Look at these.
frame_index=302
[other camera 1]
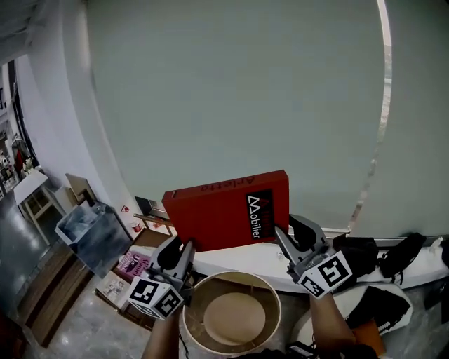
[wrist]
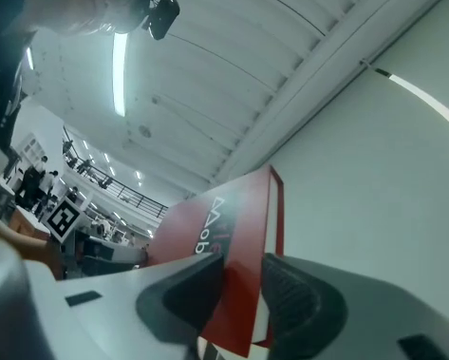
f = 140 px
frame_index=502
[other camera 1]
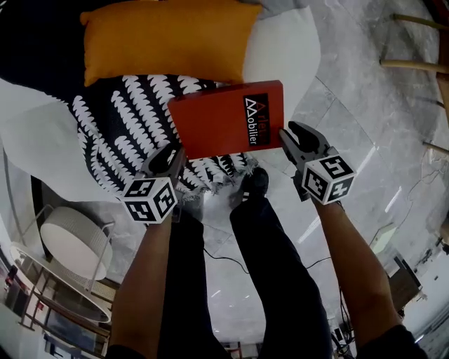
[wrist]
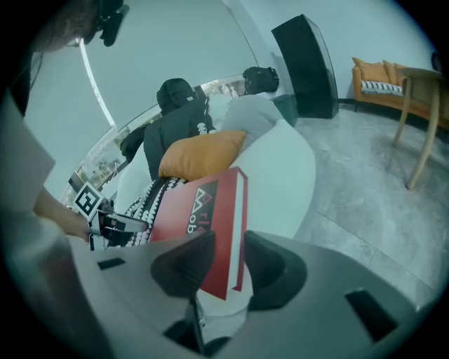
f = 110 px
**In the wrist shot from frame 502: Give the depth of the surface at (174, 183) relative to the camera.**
approx. 40.0 cm

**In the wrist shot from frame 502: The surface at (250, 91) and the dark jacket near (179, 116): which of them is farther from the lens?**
the surface at (250, 91)

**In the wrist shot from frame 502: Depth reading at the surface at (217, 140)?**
approx. 28.8 cm

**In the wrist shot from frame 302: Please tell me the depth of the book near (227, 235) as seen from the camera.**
approx. 12.8 cm

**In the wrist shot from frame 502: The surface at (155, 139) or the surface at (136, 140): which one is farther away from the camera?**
the surface at (136, 140)

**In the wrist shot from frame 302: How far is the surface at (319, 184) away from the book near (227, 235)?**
approx. 75.0 cm

